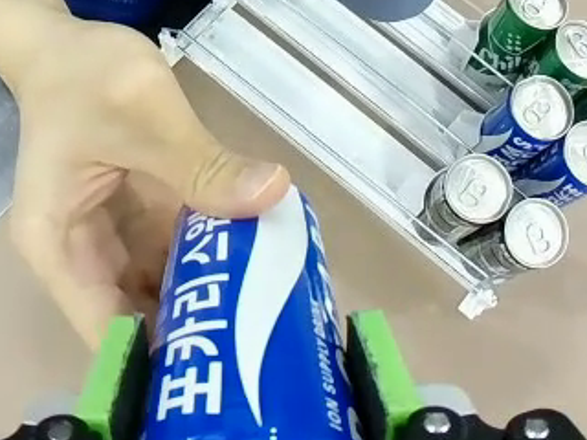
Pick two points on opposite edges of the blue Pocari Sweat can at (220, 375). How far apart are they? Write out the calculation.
True span ~ 3.9 cm
Opposite edges: (151, 375), (345, 375)
Span in pixels = 345 - 151 = 194 px
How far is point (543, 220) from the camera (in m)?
0.450
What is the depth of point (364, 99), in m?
0.605
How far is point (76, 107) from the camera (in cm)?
22.2
